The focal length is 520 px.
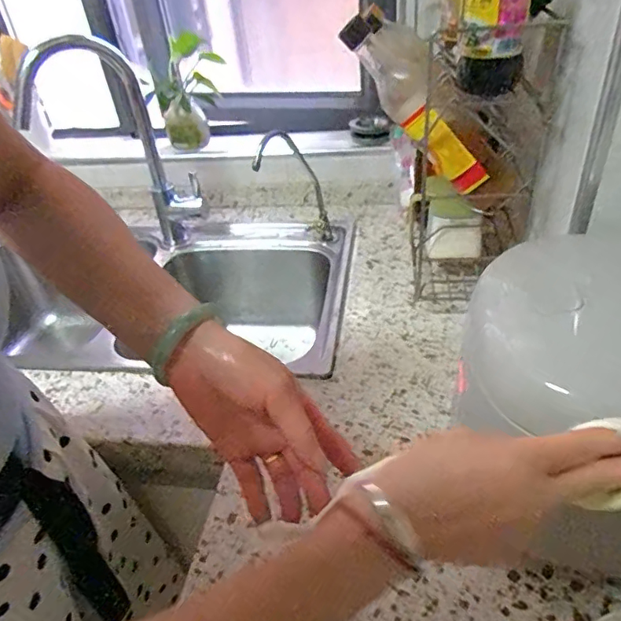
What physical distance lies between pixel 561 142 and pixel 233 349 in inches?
17.75

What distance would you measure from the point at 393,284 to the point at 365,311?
0.08 meters

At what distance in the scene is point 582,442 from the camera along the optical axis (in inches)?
11.90

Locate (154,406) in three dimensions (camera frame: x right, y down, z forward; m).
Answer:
(-0.188, 0.115, 0.623)

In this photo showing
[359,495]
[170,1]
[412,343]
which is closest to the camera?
[359,495]

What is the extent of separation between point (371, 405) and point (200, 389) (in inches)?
11.40

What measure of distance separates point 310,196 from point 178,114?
29.7 centimetres

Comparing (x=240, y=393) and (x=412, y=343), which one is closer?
(x=240, y=393)

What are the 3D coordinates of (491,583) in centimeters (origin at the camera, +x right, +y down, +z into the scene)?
(15.1, 22.8, 43.2)

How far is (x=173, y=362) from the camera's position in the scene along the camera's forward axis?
35.2 cm

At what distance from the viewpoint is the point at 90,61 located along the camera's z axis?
1497 millimetres

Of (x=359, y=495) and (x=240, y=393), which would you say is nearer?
(x=359, y=495)

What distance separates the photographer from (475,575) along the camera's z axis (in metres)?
0.44

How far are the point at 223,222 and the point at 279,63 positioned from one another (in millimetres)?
494

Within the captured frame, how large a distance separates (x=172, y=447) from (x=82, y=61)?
1.37 meters

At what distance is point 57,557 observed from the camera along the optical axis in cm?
42.9

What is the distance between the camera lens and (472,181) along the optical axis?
0.61 meters

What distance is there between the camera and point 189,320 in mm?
354

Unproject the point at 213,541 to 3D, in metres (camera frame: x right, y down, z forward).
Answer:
(-0.090, 0.214, 0.481)

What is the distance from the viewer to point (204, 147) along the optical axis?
3.338ft

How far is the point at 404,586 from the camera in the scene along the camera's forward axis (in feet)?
1.43

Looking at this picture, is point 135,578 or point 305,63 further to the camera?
point 305,63

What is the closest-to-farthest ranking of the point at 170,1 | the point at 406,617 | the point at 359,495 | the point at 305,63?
the point at 359,495 < the point at 406,617 < the point at 170,1 < the point at 305,63
